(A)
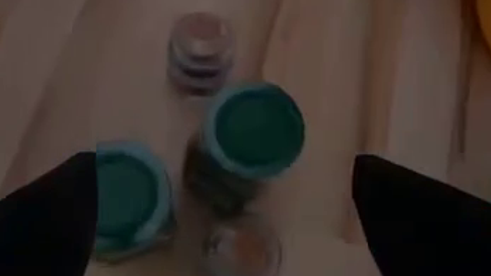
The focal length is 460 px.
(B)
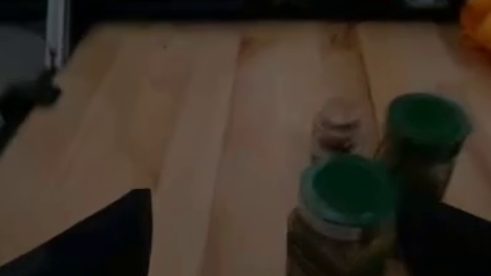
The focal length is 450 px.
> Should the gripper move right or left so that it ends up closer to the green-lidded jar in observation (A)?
Left.
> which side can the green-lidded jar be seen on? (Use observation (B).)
Right.
